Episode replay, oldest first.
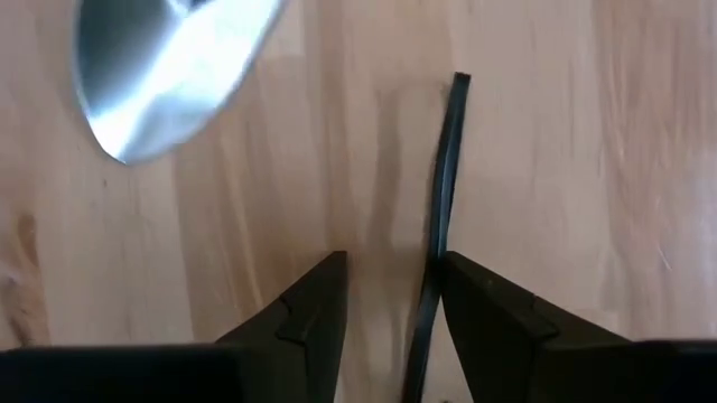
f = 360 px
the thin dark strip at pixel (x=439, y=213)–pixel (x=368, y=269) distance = 0.03 m
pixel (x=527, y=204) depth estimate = 0.11 m
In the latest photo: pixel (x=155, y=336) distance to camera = 0.11 m
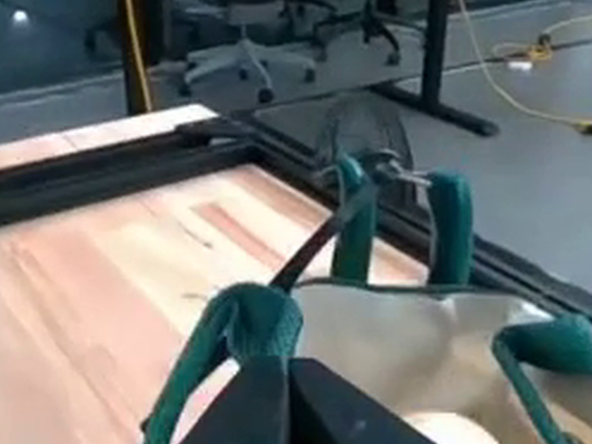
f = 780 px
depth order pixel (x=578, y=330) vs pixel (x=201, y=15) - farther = Pixel (x=201, y=15)
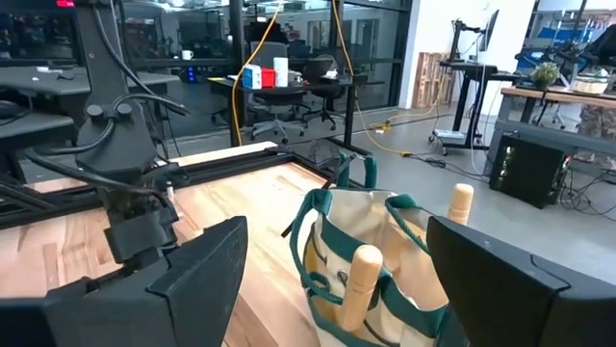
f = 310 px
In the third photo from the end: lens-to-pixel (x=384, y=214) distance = 0.11 m
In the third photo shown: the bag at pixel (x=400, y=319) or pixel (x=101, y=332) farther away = The bag at pixel (x=400, y=319)
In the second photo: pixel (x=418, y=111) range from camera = 3.34 m
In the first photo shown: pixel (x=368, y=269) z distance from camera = 0.11 m
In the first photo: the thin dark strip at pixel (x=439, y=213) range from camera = 0.11 m
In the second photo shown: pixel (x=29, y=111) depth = 3.27 m
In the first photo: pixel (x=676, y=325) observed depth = 0.11 m
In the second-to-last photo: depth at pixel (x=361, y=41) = 4.05 m
